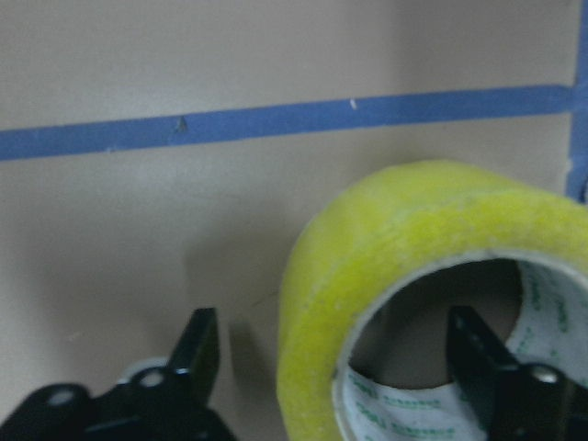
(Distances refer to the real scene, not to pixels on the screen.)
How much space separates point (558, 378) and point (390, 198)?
60 millimetres

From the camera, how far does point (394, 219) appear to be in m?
0.110

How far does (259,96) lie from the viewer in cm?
14.1

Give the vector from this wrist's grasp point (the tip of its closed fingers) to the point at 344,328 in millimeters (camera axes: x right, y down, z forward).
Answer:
(0, -10, -47)

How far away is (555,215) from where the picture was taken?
10.7 cm

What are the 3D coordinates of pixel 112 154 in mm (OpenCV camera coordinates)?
(-64, -22, 145)

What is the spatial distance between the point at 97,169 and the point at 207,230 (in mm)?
42

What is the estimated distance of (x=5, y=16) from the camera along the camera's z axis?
131 mm

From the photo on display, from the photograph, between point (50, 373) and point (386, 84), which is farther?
point (50, 373)

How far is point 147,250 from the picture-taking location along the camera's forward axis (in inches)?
6.09

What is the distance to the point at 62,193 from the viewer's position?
14.8 cm

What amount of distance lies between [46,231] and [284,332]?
3.68 inches

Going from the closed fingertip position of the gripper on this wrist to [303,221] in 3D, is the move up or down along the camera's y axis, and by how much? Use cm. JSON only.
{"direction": "up", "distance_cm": 3.8}

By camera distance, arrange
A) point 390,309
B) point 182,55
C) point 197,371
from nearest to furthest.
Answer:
1. point 197,371
2. point 182,55
3. point 390,309

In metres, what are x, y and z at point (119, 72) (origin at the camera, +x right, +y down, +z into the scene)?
(-0.058, -0.047, 0.137)

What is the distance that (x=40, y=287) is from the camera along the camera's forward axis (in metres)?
0.157

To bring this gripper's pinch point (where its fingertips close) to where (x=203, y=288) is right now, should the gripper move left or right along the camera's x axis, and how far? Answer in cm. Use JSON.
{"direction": "left", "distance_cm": 4.8}

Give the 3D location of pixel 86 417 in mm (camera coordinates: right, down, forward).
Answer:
(-46, 42, 91)

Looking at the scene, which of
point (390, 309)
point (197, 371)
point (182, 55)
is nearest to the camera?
point (197, 371)

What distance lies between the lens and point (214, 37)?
0.136 m

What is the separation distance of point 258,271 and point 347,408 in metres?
0.056

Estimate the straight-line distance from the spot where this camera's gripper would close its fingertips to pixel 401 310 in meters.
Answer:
0.027

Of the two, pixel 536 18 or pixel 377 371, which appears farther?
pixel 377 371

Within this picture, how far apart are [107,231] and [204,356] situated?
63 mm

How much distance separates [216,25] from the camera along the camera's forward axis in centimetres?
13.5

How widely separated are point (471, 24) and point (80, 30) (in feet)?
0.406
